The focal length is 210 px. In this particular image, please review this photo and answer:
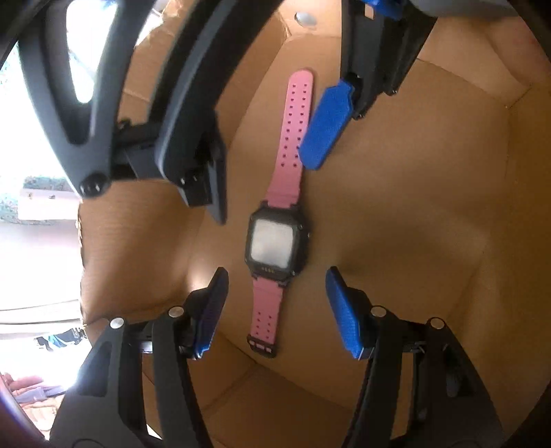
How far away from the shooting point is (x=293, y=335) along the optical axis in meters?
0.15

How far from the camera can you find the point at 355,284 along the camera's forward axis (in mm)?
139

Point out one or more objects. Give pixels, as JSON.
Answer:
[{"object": "pink-strapped watch", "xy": [277, 246]}, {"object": "cardboard box", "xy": [430, 214]}]
